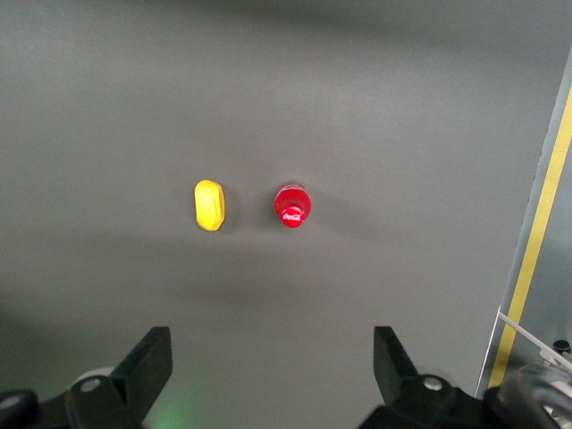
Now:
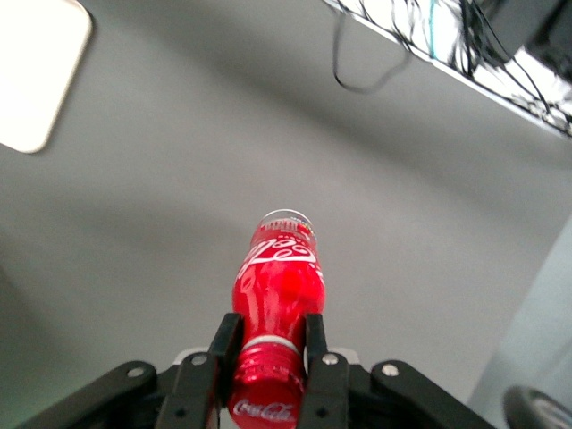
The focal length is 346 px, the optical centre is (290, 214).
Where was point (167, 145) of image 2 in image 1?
[64, 92]
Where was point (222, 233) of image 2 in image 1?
[155, 170]
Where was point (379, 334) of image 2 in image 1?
[370, 237]
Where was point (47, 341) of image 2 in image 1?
[26, 332]
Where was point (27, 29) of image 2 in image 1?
out of view
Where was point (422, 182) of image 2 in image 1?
[363, 39]
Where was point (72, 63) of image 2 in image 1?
out of view
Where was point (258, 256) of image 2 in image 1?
moved
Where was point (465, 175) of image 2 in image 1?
[415, 13]
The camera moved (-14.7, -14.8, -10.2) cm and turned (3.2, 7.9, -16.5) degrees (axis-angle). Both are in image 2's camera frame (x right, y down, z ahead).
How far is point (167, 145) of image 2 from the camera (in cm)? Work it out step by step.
Match in image 1: (64, 92)
Lens distortion: small
With the camera's turn undone = (64, 92) rotated by (-3.2, -7.9, 16.5) degrees = (43, 32)
Parallax in x = 43 - 167 = -124 px
Pixels from centre = 43 - 290 = -247 px
Depth = (focal length × move right - pixels from centre × move ahead) / parallax = (346 × (-14.7) - (-247) × (-10.2)) / (-124) = (-5086.2 - 2519.4) / (-124) = -7605.6 / (-124) = 61.3 cm
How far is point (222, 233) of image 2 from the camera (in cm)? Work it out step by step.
Match in image 1: (155, 170)
Lens distortion: small
With the camera's turn undone = (155, 170) rotated by (-3.2, -7.9, 16.5) degrees = (116, 142)
Parallax in x = 116 - 222 = -106 px
Pixels from centre = 116 - 290 = -174 px
Depth = (focal length × move right - pixels from centre × move ahead) / parallax = (346 × (-14.7) - (-174) × (-10.2)) / (-106) = (-5086.2 - 1774.8) / (-106) = -6861 / (-106) = 64.7 cm
